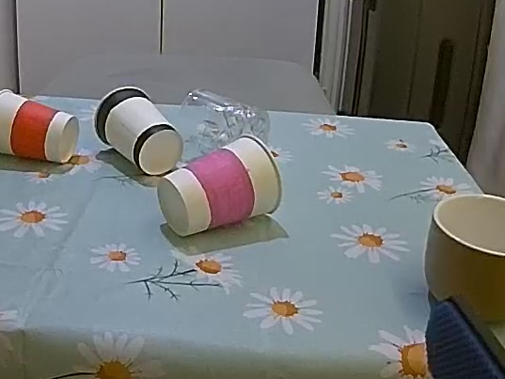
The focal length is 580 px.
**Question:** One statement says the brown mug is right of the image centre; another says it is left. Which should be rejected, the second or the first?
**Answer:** The second

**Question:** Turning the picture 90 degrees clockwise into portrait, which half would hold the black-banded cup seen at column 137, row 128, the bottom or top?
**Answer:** Top

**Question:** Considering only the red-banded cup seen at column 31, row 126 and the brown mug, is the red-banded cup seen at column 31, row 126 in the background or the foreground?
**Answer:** The background

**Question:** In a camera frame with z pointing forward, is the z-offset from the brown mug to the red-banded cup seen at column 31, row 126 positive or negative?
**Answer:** Positive

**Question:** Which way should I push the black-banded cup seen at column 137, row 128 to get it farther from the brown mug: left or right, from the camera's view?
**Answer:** Left

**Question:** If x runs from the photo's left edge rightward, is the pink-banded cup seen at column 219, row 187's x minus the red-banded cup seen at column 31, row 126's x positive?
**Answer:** Yes

